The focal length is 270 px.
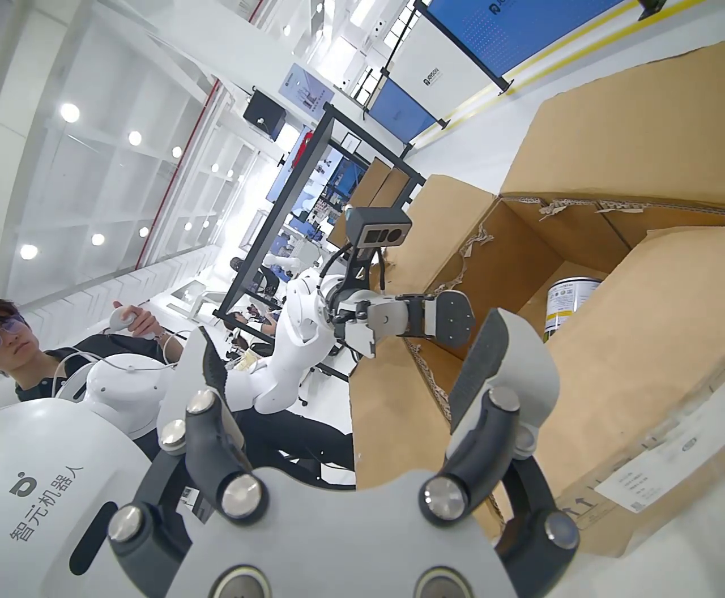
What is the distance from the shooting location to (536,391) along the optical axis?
2.97 inches

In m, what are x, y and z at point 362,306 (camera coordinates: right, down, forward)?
(0.002, 0.012, 0.282)

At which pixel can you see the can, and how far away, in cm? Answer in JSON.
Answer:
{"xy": [567, 300], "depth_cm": 30.0}

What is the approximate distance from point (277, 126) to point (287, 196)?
3.159 m

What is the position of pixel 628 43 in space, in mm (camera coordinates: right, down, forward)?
(1508, -1423, 1323)

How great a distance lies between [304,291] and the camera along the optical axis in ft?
1.255

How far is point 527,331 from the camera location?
0.277 ft

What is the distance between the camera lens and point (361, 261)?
331 millimetres

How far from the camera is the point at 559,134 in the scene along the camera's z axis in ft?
0.946

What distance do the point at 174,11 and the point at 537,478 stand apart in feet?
15.649

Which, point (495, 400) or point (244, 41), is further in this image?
point (244, 41)

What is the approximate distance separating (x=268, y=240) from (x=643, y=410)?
99.3 cm

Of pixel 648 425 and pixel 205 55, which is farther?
pixel 205 55

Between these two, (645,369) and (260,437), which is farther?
(260,437)

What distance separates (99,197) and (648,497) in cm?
524.8

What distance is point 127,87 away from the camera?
3244mm

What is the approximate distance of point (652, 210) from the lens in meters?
0.186

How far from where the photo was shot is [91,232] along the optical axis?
3602 millimetres

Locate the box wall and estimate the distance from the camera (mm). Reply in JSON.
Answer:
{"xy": [624, 369], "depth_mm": 160}
